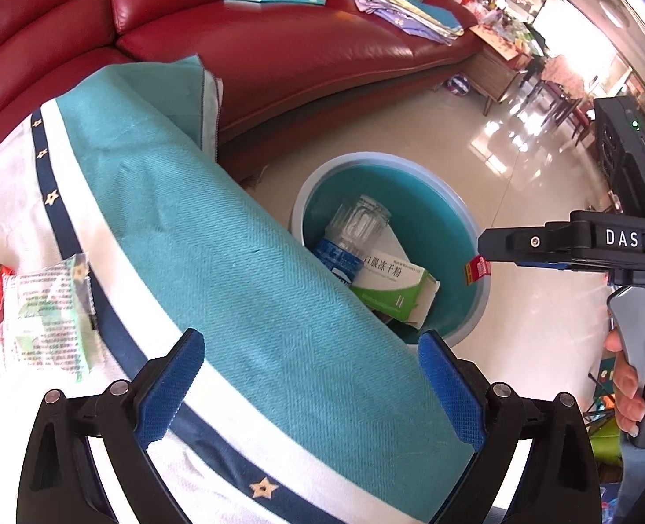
**Based on this photo, what's the distance between the tablecloth at pixel <238, 281> and the point at <276, 335>? Report lengths in cm. Roughly is fine. Digits only.**
4

**Now determine: the red leather sofa at pixel <273, 53> or the point at <132, 350>, which is farther from the camera?**
red leather sofa at pixel <273, 53>

**Quick one: depth of the wooden side table? Report lengths in cm. Roughly is fine. Digits only.**
107

**Check whether the distance from the camera to the point at <209, 56> exceeds 70cm. Reply YES or NO.**
NO

